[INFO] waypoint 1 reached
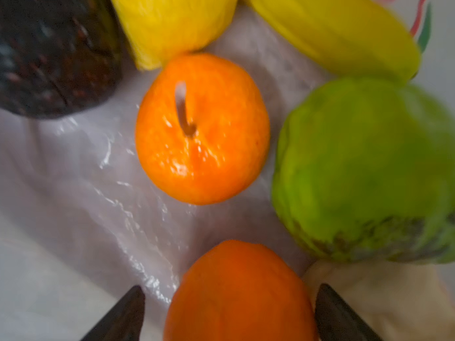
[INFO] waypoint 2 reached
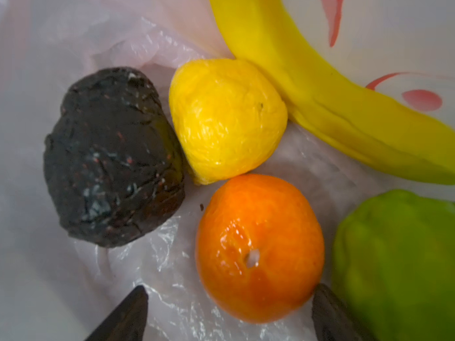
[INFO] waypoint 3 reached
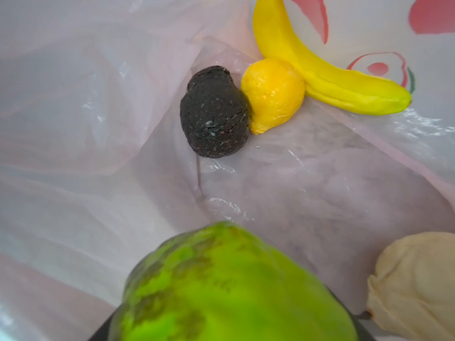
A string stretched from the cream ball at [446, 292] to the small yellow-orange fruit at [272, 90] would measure 16.3 cm.
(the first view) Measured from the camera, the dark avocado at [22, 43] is 6.5 cm away.
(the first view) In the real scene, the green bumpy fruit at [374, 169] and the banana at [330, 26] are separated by 6.8 cm, point to point.
